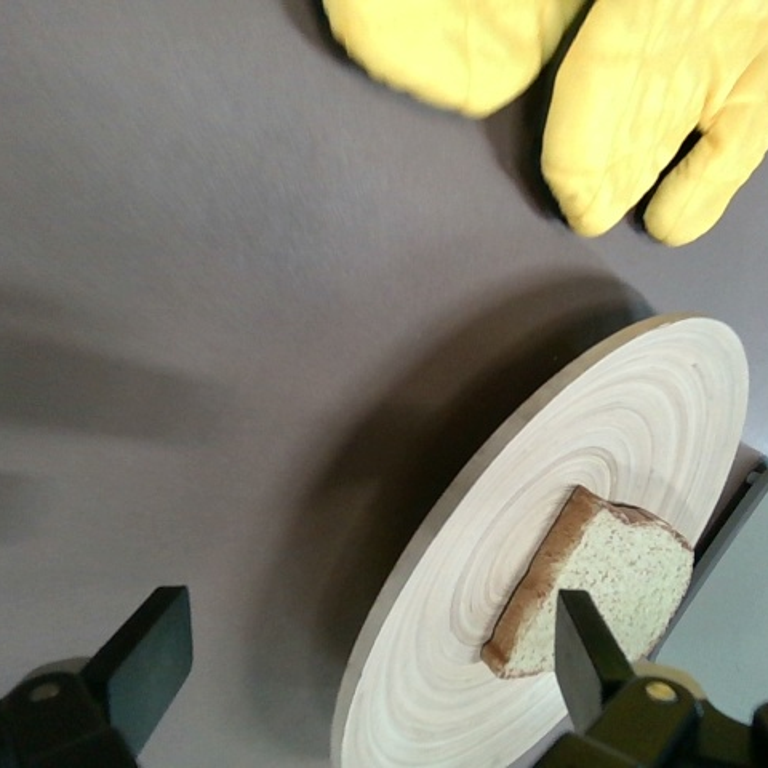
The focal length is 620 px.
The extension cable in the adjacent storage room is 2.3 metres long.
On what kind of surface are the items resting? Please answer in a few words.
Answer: A plain grey surface
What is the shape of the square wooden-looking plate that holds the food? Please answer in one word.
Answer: Round
Is the gripper going to be short of the plate at (623, 423) even after moving 83 millimeters in the direction it points? (Y/N)
Answer: Y
Operator question: how far should I jog the arm left/right and up/down to center on the plate at (623, 423)? Tell me briefly.
Answer: The move is 120 millimeters right and 31 millimeters up.
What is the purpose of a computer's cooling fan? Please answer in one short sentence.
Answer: A cooling fan moves air through the computer to prevent its components from overheating.
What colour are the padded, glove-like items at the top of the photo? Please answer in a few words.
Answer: Bright yellow
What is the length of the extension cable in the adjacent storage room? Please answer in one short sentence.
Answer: The extension cable is 2.3 metres long.
